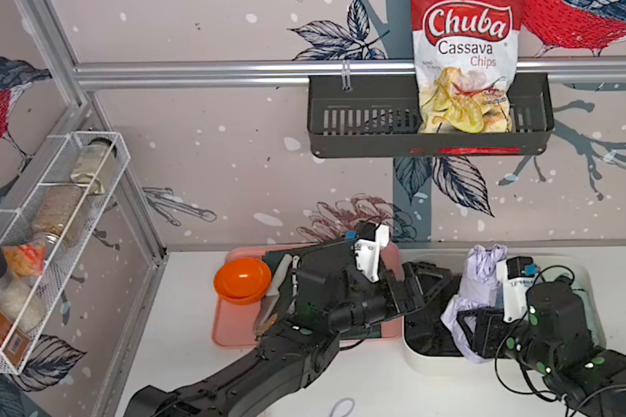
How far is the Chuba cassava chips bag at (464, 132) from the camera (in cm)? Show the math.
Endpoints: (419, 133), (510, 131)
Actual span ≈ 14.5 cm
Apparent span = √((510 − 419)² + (133 − 131)²) = 91 px
Focal length ≈ 550 px
Depth = focal length × actual span / apparent span = 550 × 14.5 / 91 = 87.6 cm
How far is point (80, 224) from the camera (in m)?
0.818
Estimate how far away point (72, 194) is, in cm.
81.3
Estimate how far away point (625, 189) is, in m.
1.199
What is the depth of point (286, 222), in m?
1.245
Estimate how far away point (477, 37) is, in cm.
83.6
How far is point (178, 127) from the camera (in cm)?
106.7
